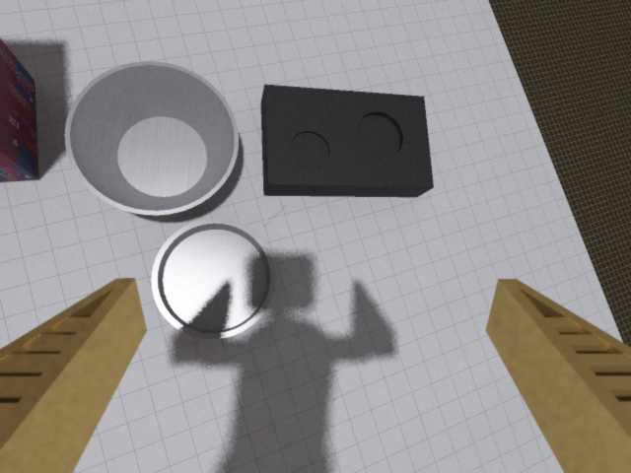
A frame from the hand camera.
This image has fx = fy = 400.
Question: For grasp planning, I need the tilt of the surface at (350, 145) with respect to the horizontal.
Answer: 0°

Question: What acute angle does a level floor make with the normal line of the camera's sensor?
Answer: 73°

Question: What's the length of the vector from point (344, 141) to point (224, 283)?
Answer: 14 cm

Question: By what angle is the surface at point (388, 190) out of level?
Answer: 89°

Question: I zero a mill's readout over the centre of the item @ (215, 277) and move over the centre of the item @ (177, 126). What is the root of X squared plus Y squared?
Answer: 10 cm

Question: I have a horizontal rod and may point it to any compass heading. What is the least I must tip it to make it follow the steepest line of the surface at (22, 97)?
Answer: 90°

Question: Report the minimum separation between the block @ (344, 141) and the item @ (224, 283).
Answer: 3 cm

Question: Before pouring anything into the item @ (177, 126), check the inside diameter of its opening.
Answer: 10 cm

